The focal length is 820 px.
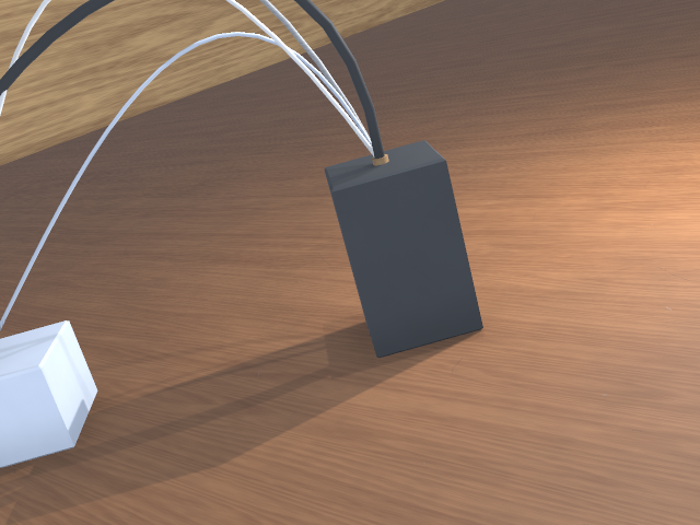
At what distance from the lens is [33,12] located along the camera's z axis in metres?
2.53

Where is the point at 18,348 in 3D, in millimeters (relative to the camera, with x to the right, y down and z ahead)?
(-270, 70, 666)

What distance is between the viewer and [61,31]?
1.856 ft

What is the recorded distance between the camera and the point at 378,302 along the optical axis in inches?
24.89

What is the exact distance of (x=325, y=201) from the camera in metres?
1.13

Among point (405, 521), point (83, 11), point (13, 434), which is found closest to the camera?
point (405, 521)

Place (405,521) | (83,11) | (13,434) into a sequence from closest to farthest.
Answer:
1. (405,521)
2. (83,11)
3. (13,434)

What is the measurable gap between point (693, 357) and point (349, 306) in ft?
1.05

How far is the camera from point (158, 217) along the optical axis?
130.4 cm

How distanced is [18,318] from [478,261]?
1.866ft

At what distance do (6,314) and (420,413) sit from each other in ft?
1.09

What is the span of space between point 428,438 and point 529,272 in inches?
9.93

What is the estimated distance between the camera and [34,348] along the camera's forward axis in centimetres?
65.5

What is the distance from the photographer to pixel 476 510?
45.0 centimetres

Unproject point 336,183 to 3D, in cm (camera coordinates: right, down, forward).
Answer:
(-1.0, -6.0, 61.4)

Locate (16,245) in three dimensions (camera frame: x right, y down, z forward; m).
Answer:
(-0.560, -0.028, 1.375)

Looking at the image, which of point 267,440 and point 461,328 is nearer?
point 267,440

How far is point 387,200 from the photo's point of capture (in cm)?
60.7

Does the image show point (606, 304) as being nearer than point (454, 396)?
No

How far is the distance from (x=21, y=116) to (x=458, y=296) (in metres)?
2.23

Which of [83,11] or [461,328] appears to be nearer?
[83,11]

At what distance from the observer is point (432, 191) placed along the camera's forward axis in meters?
0.61

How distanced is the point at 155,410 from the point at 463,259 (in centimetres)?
27.6
